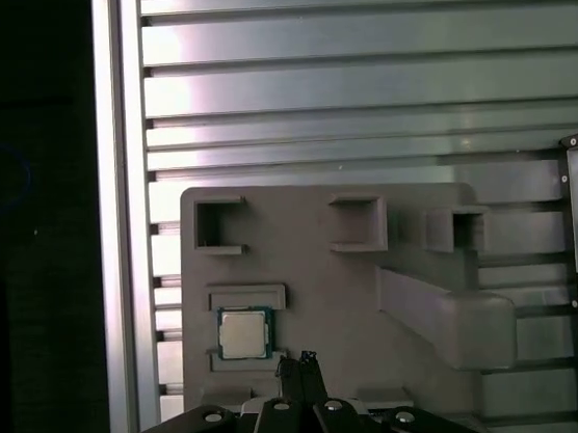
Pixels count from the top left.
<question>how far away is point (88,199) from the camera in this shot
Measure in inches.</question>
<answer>45.1 in</answer>
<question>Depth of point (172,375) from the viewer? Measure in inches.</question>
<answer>11.9 in</answer>
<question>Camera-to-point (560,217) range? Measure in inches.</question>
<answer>12.5 in</answer>
